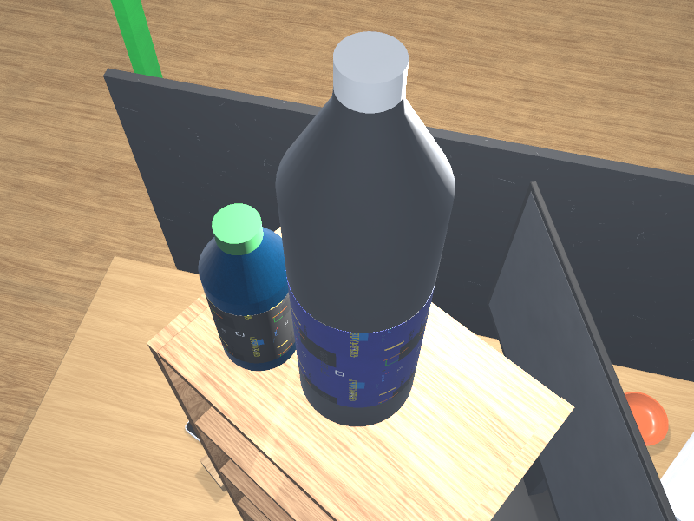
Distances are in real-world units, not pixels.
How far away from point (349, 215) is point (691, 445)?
1.037 m

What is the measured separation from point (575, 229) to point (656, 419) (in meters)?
0.357

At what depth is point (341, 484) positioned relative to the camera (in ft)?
1.621

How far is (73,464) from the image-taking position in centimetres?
116.8

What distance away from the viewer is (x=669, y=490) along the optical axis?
1.032 metres

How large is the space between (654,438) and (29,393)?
1658mm

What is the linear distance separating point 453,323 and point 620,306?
99.7 cm

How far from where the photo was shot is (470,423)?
0.518 meters

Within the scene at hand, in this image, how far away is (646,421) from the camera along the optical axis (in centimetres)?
121.0

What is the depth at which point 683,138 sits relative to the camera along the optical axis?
100.48 inches

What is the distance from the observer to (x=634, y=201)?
46.09 inches

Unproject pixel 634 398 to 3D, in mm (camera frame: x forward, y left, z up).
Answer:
(1223, -503, -242)

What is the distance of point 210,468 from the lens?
1134 mm

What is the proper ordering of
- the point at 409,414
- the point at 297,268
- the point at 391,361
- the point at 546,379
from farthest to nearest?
1. the point at 546,379
2. the point at 409,414
3. the point at 391,361
4. the point at 297,268

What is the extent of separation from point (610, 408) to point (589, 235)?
0.566m

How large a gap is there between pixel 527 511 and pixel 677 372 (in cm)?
68.7

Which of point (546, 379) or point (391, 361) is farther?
point (546, 379)

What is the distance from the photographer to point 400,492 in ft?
1.611

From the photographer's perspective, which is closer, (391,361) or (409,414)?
(391,361)

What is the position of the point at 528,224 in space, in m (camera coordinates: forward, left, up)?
(0.928, -0.241, 0.048)

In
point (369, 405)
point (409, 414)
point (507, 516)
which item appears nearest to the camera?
point (369, 405)

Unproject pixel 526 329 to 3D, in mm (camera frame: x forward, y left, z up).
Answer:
(1000, -256, -99)

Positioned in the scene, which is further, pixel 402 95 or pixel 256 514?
pixel 256 514
